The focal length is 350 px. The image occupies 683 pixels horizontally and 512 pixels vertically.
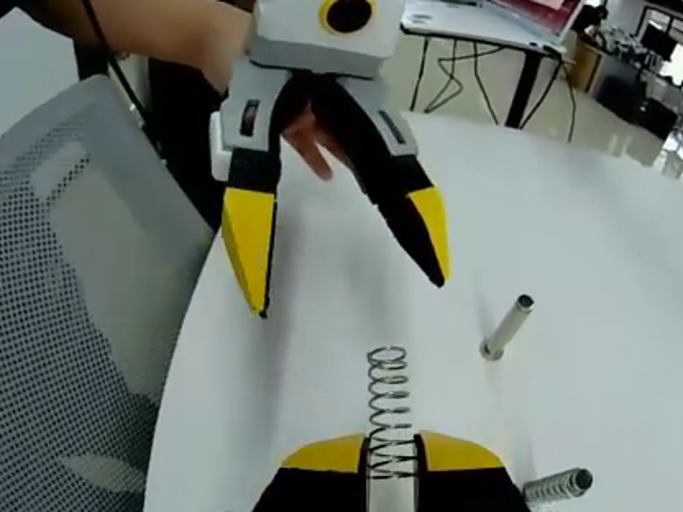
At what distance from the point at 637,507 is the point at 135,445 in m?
0.347

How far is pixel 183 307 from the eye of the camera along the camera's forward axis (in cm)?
25.3

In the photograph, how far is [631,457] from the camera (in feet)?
0.484

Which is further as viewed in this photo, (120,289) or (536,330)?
(536,330)

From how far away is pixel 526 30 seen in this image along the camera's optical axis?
451 mm

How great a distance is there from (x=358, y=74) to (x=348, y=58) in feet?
0.052

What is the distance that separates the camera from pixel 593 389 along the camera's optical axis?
189mm

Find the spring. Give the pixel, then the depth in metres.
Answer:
(388,406), 0.190 metres

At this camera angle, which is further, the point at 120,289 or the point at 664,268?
the point at 664,268

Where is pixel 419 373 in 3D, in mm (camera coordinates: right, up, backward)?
(48, -73, -205)

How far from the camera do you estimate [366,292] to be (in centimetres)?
25.0

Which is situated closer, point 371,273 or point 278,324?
point 278,324

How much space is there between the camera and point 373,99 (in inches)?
7.27

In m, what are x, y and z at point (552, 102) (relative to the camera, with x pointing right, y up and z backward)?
(2.303, 1.805, -3.125)

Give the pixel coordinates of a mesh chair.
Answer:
[20,322]

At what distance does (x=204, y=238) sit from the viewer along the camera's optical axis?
0.946 ft

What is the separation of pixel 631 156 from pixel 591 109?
131.6 cm

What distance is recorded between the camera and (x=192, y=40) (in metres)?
0.198

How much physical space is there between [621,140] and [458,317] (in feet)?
13.613
